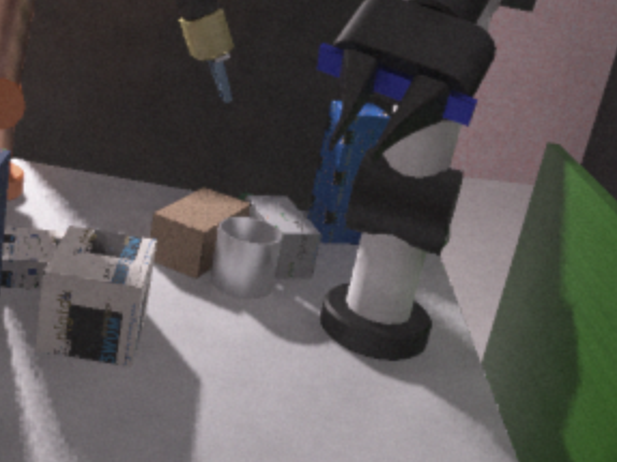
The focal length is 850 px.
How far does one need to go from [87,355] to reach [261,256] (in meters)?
0.273

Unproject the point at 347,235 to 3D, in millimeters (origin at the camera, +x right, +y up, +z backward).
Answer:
(58, -6, -1319)

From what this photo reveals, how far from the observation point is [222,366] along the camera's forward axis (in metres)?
0.943

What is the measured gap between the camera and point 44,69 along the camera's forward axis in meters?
1.416

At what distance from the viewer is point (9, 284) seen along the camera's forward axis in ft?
3.262

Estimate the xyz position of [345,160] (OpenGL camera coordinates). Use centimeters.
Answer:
(5.4, 10.5, -126.0)

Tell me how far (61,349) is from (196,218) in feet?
0.979

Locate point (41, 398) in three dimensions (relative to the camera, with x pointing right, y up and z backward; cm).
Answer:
(-26.1, -16.5, -82.1)

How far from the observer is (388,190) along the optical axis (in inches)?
38.28

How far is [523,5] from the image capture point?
2.416 feet

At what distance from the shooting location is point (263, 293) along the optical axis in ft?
3.632

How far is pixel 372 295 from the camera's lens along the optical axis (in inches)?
40.49

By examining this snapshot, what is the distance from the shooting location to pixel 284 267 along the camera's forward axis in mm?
1165

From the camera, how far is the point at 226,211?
3.828 ft
